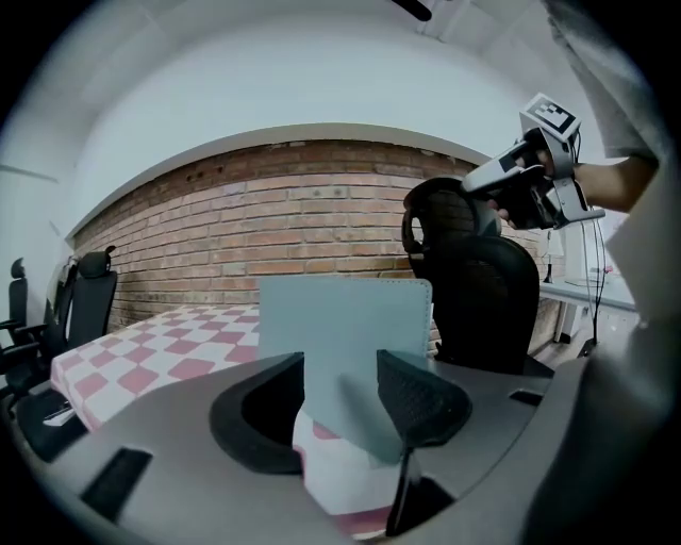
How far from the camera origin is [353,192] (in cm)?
61.9

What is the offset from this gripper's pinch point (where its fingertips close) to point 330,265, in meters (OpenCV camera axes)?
(-0.049, -0.087, 0.525)

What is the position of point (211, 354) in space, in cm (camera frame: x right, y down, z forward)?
(-26.0, 16.3, 25.2)

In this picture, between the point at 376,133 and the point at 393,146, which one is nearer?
the point at 376,133

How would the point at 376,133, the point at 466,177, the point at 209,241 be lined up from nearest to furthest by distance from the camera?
1. the point at 466,177
2. the point at 376,133
3. the point at 209,241

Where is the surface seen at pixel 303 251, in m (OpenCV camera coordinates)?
(-0.146, -0.089, 0.622)

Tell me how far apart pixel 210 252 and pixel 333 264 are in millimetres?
546

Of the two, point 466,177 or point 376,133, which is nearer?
point 466,177

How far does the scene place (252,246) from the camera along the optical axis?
0.60 m

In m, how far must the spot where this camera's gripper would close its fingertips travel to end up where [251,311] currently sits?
0.56

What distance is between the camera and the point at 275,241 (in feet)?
2.00

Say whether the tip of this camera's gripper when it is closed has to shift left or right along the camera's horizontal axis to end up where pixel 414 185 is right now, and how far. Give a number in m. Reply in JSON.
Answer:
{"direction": "right", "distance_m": 0.325}

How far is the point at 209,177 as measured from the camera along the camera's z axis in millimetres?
558

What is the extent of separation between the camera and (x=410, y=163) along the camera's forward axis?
0.62 m

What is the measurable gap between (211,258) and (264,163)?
47.2cm

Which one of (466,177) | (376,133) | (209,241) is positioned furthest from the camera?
(209,241)

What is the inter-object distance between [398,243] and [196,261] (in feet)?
2.96

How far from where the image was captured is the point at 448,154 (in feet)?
1.92

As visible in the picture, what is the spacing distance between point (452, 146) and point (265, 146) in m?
0.84

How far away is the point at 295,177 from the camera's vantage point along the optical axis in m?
0.59

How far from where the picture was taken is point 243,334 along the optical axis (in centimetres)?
35.4

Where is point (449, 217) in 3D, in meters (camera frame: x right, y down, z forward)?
(0.233, -0.121, 0.296)

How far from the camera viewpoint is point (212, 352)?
26.1 cm

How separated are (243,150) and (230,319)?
72.6 cm

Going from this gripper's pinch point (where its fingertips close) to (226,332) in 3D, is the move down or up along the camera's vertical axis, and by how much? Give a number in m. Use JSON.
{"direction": "down", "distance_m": 0.101}

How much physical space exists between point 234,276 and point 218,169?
1.664ft

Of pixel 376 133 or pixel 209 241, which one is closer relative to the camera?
pixel 376 133
